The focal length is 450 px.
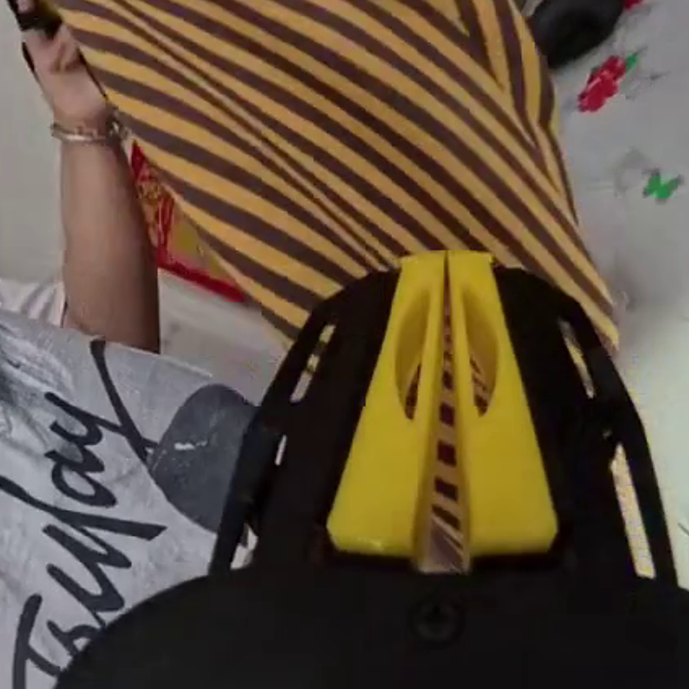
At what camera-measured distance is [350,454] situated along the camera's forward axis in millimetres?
77

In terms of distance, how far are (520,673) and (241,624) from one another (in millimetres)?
33

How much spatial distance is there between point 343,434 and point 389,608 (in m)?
0.033

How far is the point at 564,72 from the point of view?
49.7cm

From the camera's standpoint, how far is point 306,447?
7.8 cm

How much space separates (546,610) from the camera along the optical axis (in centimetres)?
4.7

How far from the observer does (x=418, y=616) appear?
2.00 inches

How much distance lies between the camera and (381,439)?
0.077m

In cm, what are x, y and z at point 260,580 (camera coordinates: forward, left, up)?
(5.7, 1.2, -3.1)

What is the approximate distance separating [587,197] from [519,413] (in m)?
0.414

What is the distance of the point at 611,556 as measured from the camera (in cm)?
5.5

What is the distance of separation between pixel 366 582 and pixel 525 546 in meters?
0.024

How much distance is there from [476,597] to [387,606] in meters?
0.011

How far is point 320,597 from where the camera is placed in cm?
5.4

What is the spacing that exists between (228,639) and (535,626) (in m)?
0.037

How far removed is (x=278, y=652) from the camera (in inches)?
1.94

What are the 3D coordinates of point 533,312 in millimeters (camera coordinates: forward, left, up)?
(91, -40, 6)

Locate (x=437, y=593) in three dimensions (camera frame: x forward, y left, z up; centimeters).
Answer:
(5.2, -1.0, -3.1)
